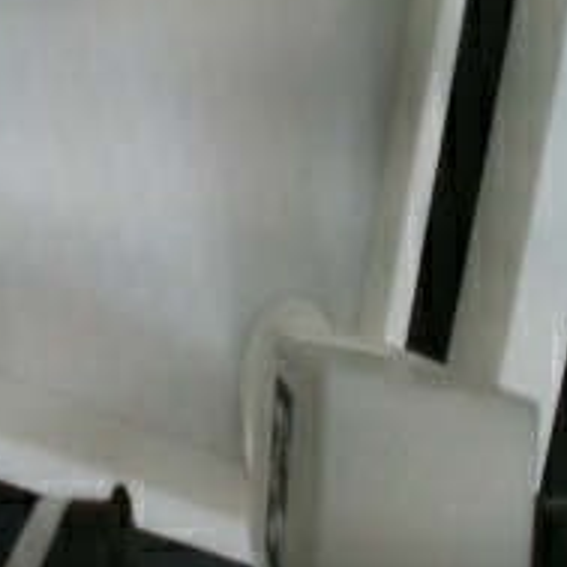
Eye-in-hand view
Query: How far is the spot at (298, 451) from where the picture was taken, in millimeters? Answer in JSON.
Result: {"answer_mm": 74}
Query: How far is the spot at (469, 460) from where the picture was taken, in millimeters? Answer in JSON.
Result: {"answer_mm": 65}
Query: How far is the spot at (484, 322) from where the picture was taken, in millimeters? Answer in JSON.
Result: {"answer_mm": 142}
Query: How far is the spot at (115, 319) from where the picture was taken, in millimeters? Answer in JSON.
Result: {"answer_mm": 152}
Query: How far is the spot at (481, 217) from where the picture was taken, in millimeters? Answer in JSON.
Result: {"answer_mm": 150}
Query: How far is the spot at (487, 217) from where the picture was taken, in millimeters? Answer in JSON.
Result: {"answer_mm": 146}
